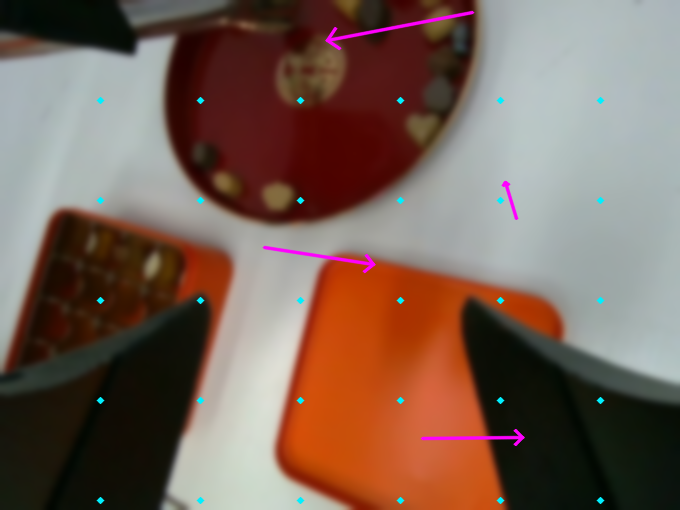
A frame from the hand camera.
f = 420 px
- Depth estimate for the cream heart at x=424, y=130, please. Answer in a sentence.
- The distance from the camera to the cream heart at x=424, y=130 is 32.5 centimetres.
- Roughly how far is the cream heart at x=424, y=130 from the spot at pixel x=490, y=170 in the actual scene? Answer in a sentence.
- Measured point to point, the cream heart at x=424, y=130 and the spot at pixel x=490, y=170 are 5.9 centimetres apart.
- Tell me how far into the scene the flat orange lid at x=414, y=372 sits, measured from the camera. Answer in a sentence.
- Along the camera's viewing axis, the flat orange lid at x=414, y=372 is 31.5 centimetres out.
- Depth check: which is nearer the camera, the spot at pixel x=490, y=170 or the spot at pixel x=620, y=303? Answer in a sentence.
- From the camera's viewpoint, the closer of the spot at pixel x=490, y=170 and the spot at pixel x=620, y=303 is the spot at pixel x=620, y=303.
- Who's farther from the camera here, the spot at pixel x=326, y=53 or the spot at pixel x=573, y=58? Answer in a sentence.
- Of the spot at pixel x=326, y=53 and the spot at pixel x=573, y=58, the one sitting further away is the spot at pixel x=326, y=53.
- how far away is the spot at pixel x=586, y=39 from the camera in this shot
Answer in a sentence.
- From the lens, the spot at pixel x=586, y=39 is about 30.5 centimetres away.
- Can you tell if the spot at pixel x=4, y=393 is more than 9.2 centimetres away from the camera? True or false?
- False.
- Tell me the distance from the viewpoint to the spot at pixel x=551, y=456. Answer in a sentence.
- The spot at pixel x=551, y=456 lies at roughly 8.5 centimetres from the camera.
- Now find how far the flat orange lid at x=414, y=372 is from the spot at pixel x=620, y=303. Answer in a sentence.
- Measured point to point, the spot at pixel x=620, y=303 and the flat orange lid at x=414, y=372 are 14.8 centimetres apart.
